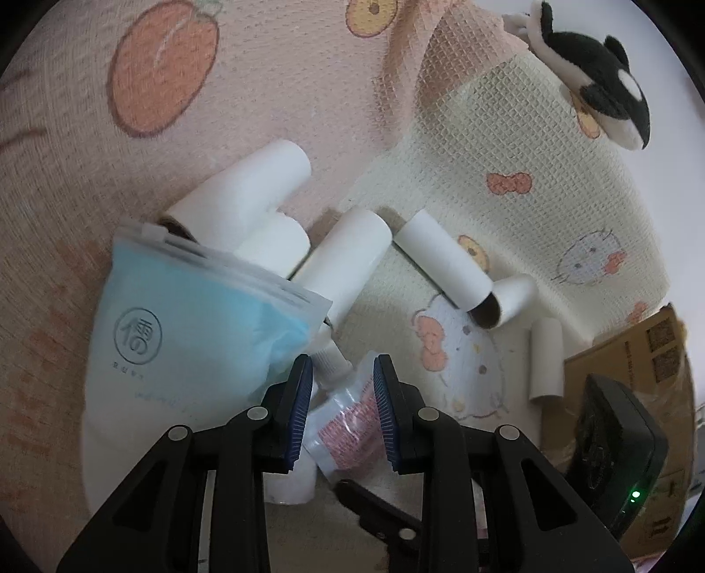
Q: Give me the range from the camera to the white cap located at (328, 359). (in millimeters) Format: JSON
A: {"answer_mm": 125}
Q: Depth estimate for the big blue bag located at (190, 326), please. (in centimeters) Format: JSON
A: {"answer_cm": 9.0}
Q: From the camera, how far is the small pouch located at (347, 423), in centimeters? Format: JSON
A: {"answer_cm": 12.4}
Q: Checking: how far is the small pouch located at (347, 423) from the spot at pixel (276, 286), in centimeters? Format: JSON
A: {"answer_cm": 7.5}
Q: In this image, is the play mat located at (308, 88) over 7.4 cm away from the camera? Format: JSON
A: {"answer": true}
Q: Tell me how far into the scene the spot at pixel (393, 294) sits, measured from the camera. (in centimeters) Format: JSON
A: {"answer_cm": 22.7}
